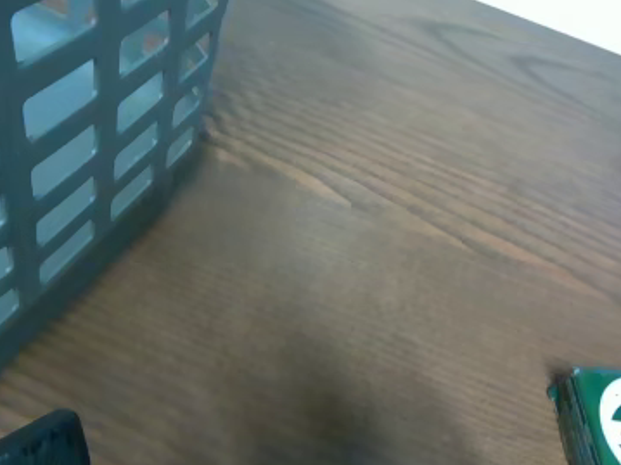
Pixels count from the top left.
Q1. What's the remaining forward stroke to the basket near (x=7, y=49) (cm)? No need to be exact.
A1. Roughly 5 centimeters

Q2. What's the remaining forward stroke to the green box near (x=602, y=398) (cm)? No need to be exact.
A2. Roughly 12 centimeters

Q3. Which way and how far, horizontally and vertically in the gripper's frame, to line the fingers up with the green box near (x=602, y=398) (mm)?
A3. 109 millimeters to the right, then 98 millimeters down

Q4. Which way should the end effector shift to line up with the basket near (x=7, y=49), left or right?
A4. Left

